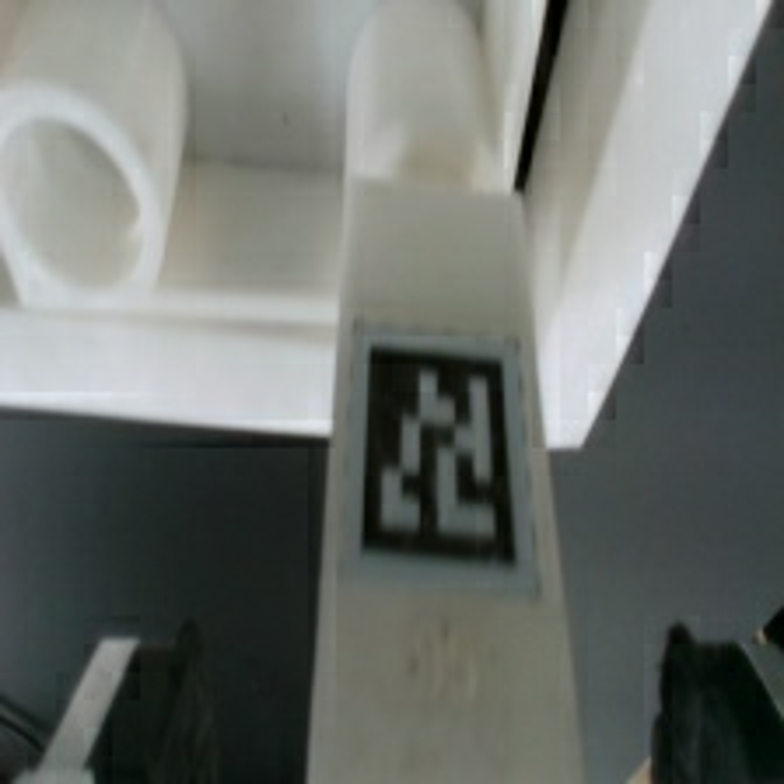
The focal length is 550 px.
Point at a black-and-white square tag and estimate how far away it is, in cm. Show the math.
Position in the image: (439, 470)
Edge pixels: (352, 454), (524, 461)
Size in the image = √((524 - 352)² + (461 - 454)²) = 172 px
Physical size ≈ 2.5 cm
Distance = focal length · physical size / size in the image = 550 · 2.5 / 172 = 8.0 cm
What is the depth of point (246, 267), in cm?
12.7
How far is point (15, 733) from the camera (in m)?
0.300
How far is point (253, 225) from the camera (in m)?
0.132
